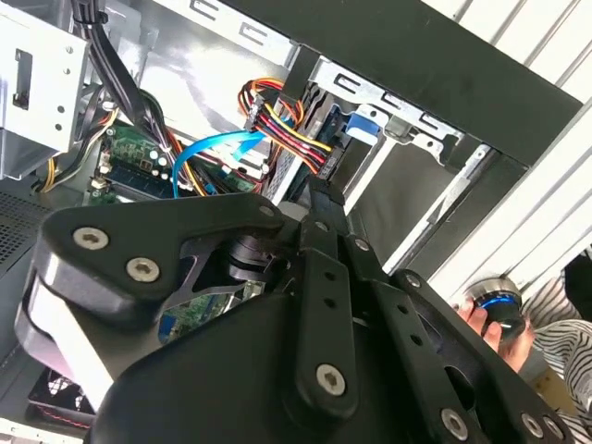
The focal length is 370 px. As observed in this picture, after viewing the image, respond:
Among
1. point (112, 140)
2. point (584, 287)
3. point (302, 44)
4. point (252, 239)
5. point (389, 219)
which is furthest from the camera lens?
point (584, 287)

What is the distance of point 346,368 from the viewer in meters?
0.067

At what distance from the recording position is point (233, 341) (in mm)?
70

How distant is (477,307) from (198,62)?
41.8 cm

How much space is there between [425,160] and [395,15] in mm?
142

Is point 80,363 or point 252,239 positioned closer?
point 80,363

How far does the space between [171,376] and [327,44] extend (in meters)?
0.143

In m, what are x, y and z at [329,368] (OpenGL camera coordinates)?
(0.006, -0.026, -0.065)

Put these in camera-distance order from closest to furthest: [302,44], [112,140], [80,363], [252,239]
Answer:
[80,363] → [252,239] → [302,44] → [112,140]

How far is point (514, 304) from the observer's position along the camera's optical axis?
1.438 ft

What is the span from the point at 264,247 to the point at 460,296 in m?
0.439

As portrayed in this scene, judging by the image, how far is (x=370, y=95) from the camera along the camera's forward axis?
171 mm

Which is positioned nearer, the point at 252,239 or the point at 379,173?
the point at 252,239

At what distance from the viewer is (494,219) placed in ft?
1.348

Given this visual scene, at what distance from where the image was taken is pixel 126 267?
7.0cm

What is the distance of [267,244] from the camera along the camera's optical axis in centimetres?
11.0

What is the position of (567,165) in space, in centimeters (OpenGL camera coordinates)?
(28.2, 5.7, -37.4)

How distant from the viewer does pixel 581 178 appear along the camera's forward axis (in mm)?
382

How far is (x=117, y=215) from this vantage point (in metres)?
0.081

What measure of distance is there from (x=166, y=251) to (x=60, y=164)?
34.9 cm

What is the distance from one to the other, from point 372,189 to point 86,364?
1.031 ft

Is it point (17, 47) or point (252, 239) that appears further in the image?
point (17, 47)

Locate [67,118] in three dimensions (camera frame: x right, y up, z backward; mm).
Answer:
(-114, 51, -183)
